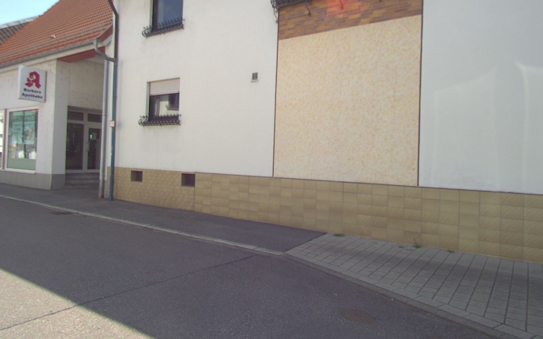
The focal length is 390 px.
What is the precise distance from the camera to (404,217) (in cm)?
725

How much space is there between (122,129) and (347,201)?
25.6ft

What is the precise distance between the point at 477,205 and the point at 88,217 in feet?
29.0

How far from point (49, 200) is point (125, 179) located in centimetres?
286

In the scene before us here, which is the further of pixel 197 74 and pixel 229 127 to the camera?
pixel 197 74

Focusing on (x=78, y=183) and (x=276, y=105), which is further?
(x=78, y=183)

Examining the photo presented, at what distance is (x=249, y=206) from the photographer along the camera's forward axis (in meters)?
9.21

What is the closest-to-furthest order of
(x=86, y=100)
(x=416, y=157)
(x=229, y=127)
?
(x=416, y=157)
(x=229, y=127)
(x=86, y=100)

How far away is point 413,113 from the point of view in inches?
283

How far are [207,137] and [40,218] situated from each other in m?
4.51

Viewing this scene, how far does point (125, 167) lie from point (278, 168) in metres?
5.68

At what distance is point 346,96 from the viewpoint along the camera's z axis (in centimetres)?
792

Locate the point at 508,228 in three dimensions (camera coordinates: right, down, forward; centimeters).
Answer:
(376, 90, 637)

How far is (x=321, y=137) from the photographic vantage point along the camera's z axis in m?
8.22

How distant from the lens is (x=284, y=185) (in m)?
8.70

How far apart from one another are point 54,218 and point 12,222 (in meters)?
1.00

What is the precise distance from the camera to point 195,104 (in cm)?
1027

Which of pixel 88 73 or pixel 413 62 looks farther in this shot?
pixel 88 73

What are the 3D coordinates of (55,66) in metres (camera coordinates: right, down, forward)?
(-8.46, -3.92, 14.58)

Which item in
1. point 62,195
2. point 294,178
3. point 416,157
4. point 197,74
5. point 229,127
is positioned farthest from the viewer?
point 62,195

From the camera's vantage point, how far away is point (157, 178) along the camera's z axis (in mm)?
11108

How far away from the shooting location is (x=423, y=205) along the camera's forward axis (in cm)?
709

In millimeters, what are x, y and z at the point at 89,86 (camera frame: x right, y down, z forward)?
(-7646, -3406, 15718)
